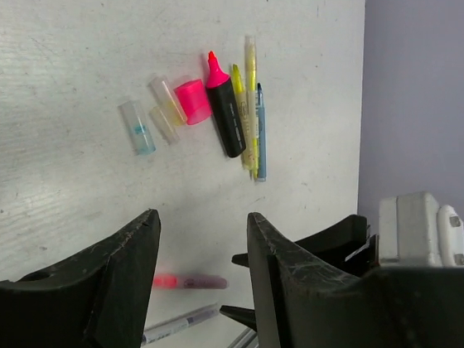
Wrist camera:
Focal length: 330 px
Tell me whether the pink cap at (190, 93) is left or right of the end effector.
left
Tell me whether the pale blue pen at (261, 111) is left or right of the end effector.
right
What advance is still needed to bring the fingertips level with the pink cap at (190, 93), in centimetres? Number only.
14
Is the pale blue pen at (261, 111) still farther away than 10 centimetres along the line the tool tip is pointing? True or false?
True
